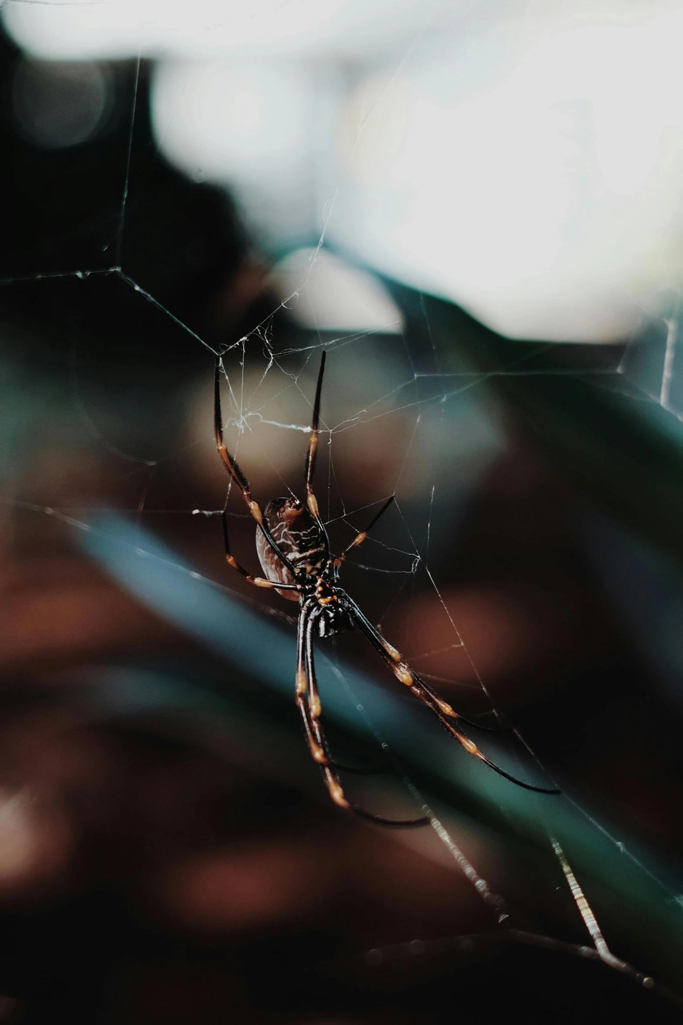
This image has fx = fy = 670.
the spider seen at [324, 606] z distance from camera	11 cm
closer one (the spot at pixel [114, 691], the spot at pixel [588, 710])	the spot at pixel [588, 710]
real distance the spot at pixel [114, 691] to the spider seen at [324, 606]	7 cm
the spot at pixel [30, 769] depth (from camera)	16 cm
